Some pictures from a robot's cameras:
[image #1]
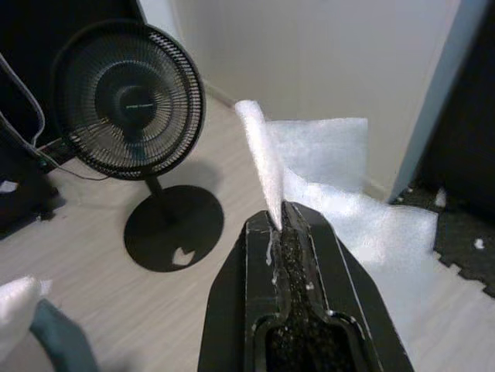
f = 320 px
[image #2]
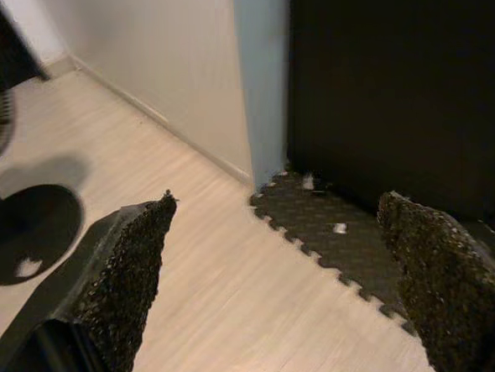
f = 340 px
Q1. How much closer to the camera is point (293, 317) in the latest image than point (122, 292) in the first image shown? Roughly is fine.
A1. 0.13m

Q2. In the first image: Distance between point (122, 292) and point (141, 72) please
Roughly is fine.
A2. 0.62m

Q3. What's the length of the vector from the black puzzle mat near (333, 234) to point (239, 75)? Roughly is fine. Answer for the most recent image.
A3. 0.46m

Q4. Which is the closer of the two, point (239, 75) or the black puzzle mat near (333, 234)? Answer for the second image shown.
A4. point (239, 75)

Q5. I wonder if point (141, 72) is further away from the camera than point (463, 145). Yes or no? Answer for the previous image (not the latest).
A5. no

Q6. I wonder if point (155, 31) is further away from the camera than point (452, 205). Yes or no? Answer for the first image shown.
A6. no

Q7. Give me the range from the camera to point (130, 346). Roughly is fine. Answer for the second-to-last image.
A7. 0.83m

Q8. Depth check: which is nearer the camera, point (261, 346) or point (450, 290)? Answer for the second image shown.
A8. point (450, 290)

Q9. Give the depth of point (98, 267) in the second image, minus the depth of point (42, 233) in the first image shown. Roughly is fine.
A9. -1.02m

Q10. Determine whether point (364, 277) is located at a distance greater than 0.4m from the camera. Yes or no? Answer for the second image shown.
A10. yes

